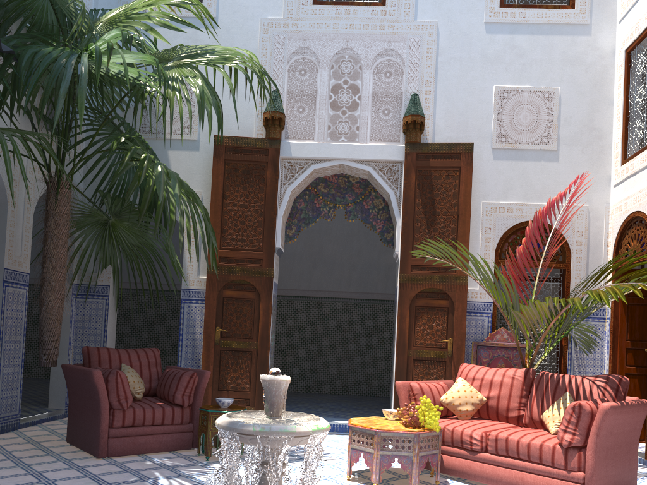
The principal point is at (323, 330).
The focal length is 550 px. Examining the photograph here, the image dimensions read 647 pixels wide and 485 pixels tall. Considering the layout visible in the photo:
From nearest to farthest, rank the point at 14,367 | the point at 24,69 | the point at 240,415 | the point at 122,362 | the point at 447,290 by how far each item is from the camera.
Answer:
the point at 240,415 → the point at 24,69 → the point at 122,362 → the point at 14,367 → the point at 447,290

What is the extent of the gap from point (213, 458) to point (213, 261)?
139cm

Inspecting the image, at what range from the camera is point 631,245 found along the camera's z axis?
4.37m

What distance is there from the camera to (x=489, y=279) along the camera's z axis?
3.90 m

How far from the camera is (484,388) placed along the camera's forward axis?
3598 millimetres

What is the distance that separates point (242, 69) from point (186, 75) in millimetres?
357

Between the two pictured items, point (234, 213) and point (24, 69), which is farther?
point (234, 213)

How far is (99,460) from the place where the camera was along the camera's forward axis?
331 centimetres

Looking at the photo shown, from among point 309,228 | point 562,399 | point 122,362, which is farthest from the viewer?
point 309,228

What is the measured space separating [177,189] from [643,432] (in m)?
4.04

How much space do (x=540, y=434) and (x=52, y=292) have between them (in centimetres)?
318

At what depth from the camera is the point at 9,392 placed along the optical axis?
4.04 metres

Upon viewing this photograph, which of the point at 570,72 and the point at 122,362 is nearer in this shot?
the point at 122,362

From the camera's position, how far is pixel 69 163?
4.68m

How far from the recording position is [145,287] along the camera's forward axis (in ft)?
25.4

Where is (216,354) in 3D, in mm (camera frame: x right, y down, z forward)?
(-921, 212, 4759)

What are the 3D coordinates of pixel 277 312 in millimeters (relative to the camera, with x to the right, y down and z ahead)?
(-632, -234, 7630)

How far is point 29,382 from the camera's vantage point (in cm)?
715

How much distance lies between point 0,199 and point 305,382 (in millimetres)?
4507

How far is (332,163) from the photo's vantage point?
16.0 feet

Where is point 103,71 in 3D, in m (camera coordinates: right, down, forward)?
(-1.33, -1.56, 3.35)

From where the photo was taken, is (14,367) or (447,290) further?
(447,290)

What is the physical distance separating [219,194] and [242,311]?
40.8 inches
